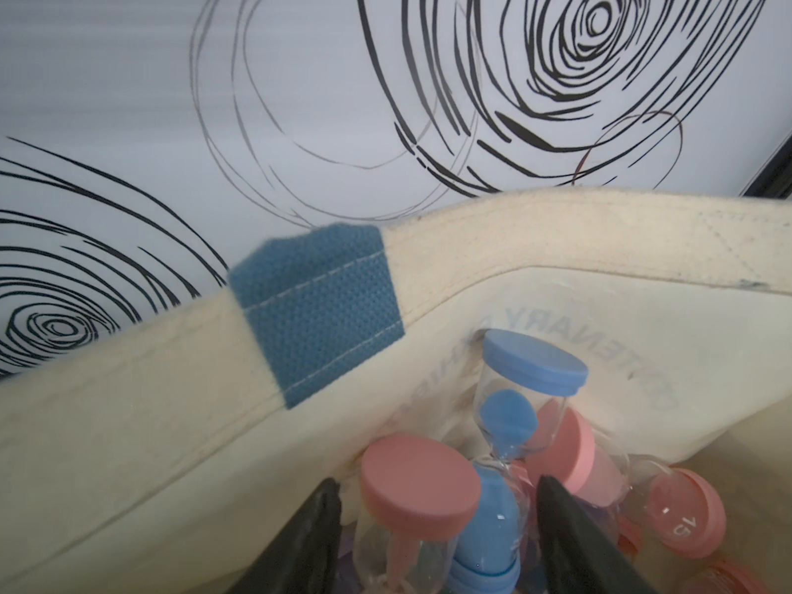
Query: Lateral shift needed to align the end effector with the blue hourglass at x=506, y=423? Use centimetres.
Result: right by 3.0
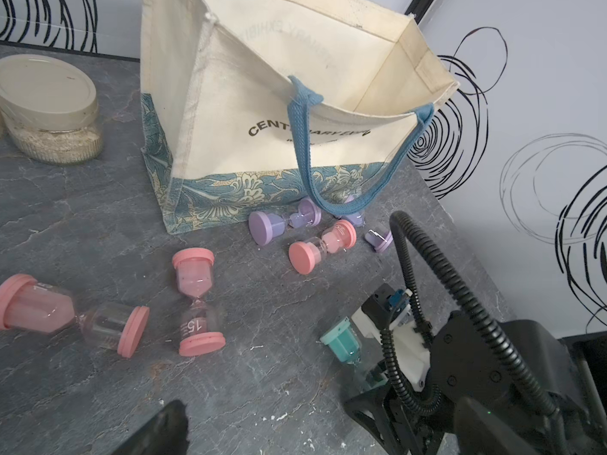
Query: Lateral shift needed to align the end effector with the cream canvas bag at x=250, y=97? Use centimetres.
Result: left by 6.1
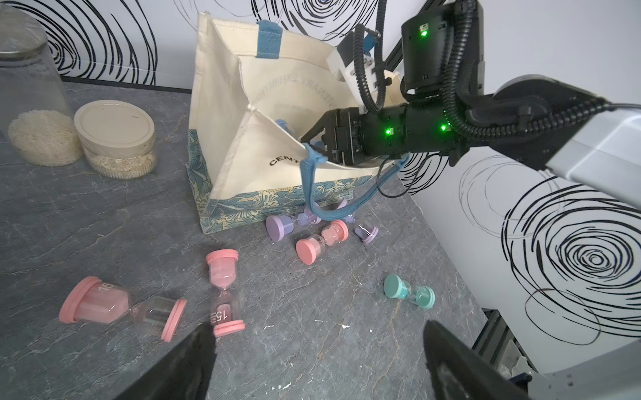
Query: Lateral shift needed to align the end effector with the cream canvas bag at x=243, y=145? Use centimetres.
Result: left by 7.8
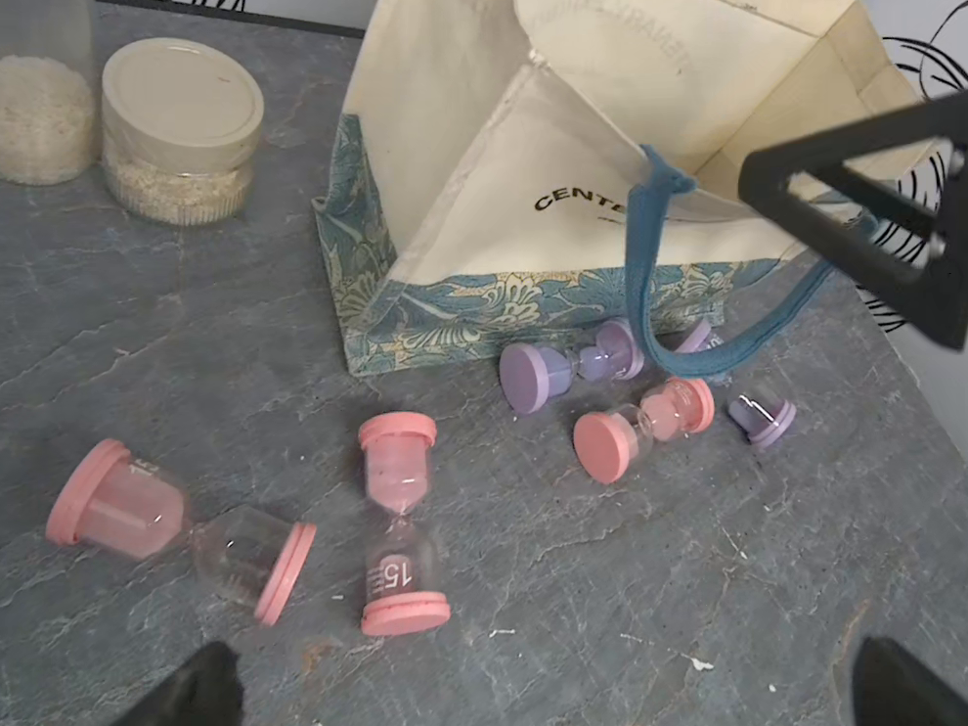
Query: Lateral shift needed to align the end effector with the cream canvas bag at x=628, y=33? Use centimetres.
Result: right by 5.8
